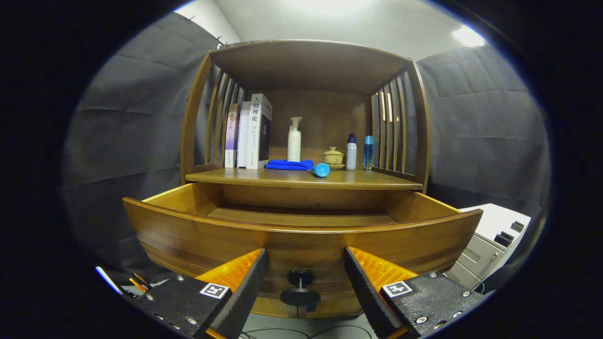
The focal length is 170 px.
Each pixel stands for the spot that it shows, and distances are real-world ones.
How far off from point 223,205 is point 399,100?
621mm

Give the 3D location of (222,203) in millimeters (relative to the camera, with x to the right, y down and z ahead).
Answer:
(-239, 115, 457)

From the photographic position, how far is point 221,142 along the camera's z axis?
18.86 inches

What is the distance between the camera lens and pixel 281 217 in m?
0.401

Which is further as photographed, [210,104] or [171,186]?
[171,186]

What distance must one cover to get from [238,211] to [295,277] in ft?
1.073

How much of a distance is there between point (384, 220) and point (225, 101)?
0.620 m

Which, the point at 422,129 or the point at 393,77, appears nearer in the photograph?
the point at 422,129

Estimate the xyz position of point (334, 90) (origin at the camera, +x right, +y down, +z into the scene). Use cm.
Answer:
(12.9, -36.9, 59.8)

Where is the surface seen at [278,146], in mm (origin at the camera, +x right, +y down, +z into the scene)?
(-89, -103, 642)

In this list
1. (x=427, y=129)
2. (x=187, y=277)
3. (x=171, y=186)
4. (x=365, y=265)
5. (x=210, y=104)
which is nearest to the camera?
(x=187, y=277)

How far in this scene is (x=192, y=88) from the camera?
10.91 inches

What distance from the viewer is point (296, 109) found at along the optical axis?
629 mm

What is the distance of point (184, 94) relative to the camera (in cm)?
77.1

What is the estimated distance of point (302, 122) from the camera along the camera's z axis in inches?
24.98

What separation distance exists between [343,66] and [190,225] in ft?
1.807

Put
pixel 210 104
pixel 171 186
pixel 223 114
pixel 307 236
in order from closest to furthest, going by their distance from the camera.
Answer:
pixel 307 236, pixel 210 104, pixel 223 114, pixel 171 186

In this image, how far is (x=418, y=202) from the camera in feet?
0.934

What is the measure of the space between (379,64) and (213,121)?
1.660ft

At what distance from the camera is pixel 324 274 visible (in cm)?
13.9

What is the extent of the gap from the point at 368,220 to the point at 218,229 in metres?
0.375

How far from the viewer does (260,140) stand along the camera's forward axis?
494mm

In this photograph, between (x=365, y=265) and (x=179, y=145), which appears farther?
(x=179, y=145)
